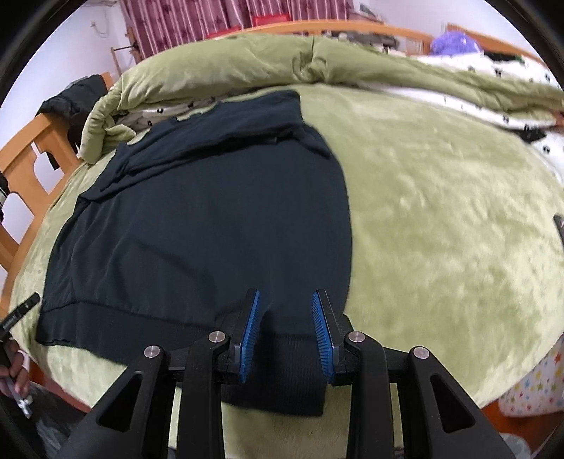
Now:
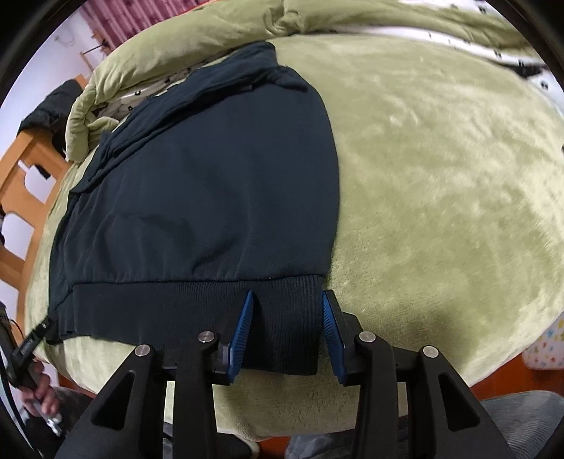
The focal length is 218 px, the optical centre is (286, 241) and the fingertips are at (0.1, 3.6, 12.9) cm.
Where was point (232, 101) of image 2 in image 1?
[257, 151]
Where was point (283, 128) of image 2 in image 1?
[306, 197]
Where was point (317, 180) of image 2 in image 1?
[333, 257]
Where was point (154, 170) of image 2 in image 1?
[177, 207]
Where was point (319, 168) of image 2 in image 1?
[336, 246]
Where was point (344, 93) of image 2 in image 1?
[363, 166]
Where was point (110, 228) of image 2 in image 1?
[126, 256]
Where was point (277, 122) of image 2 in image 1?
[301, 189]
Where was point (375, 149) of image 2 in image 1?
[384, 232]
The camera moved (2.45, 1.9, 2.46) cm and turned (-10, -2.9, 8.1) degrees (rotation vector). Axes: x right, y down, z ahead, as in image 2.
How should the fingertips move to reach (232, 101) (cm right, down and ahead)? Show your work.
Same point in image 1: (257, 151)
Lens distortion: too large to triangulate
Depth by eye: about 24.5 cm
Right of the camera: about -7.3 cm
Down from the camera: about -18.8 cm
From the fingertips = (right, down, depth) - fingertips = (-7.3, -18.8, 24.5) - (0.1, 3.6, 12.9) = (-7.4, -22.4, 11.6) cm
Would the fingertips close on that exact spot? no
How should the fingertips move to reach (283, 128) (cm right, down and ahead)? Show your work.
Same point in image 1: (306, 197)
Lens distortion: significant, but it mostly cancels in the depth
Without the rotation = (306, 197) rotated by (10, 2.9, -8.1) degrees = (309, 152)
Shift in x = 309 - 283 = 26 px
Pixels from centre = 309 - 286 = 23 px
Depth = (focal length * move right - pixels from centre * move ahead) / shift = (218 * 2.45 - 23 * 2.46) / 26 = (534.1 - 56.58) / 26 = 477.52 / 26 = 18.4 cm
Right of the camera: about -0.3 cm
Down from the camera: about -10.5 cm
From the fingertips = (right, down, depth) - fingertips = (-0.3, -10.5, 18.4) - (0.1, 3.6, 12.9) = (-0.4, -14.1, 5.5) cm
Would the fingertips close on that exact spot? no
